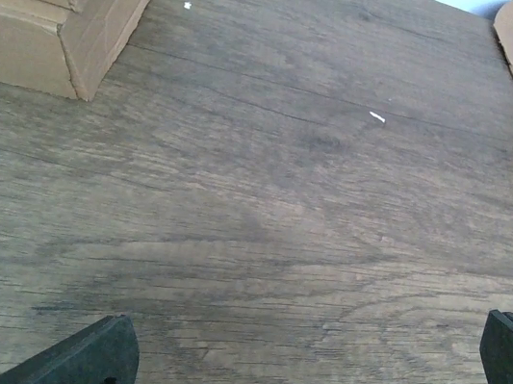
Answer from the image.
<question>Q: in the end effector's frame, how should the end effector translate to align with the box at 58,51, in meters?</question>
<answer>Left: 0.134 m, then up: 0.060 m.</answer>
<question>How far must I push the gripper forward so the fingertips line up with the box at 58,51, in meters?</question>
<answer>0.142 m.</answer>
